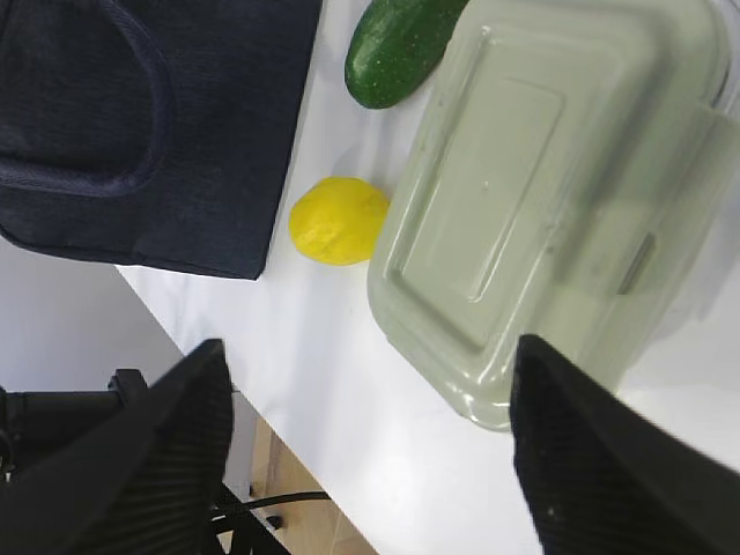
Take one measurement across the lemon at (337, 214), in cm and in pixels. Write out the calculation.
True size ~ 4.9 cm
Edge pixels: (321, 262), (351, 177)
Size in pixels = sqrt((351 - 321)**2 + (262 - 177)**2) = 90 px
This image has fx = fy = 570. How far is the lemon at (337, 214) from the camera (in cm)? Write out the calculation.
Depth = focal length * true size / size in pixels = 570 * 4.9 / 90 = 31.0 cm
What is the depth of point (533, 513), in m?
0.106
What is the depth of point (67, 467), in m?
0.073
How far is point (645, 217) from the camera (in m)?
0.147
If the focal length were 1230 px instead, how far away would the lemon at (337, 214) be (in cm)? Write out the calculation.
Depth = focal length * true size / size in pixels = 1230 * 4.9 / 90 = 67.0 cm
